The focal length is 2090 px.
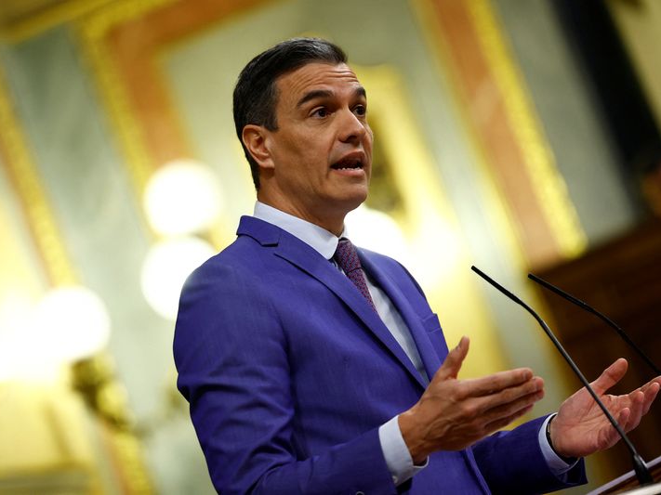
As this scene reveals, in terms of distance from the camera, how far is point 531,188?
35.5 feet

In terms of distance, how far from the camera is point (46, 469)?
9.91m

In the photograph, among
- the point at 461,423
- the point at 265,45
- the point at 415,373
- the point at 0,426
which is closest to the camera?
the point at 461,423

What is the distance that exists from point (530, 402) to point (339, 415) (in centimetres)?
46

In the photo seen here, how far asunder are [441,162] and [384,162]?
11.8 inches

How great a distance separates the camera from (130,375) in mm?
10936

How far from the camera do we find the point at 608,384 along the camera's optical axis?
11.3ft

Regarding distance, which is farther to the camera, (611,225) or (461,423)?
(611,225)

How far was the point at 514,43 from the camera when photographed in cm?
1107

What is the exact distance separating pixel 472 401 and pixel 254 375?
1.47 ft

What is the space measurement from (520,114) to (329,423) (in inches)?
309

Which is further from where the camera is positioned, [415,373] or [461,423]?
[415,373]

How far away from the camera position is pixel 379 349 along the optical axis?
3.35 meters

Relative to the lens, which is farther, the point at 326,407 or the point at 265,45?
the point at 265,45

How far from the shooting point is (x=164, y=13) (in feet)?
37.8

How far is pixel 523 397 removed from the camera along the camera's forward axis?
2.83 metres

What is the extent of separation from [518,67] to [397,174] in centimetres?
86

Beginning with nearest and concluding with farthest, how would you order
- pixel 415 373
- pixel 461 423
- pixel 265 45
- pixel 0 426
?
pixel 461 423 → pixel 415 373 → pixel 0 426 → pixel 265 45

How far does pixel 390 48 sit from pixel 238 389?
8152 mm

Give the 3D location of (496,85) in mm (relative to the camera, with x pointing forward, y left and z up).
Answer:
(11003, -874, 850)

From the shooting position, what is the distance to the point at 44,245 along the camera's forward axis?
36.7 ft

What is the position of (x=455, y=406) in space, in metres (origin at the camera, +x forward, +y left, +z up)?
(2.78, -0.17, -0.21)

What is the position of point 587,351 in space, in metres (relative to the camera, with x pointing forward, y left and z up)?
(9.81, -1.20, -0.49)
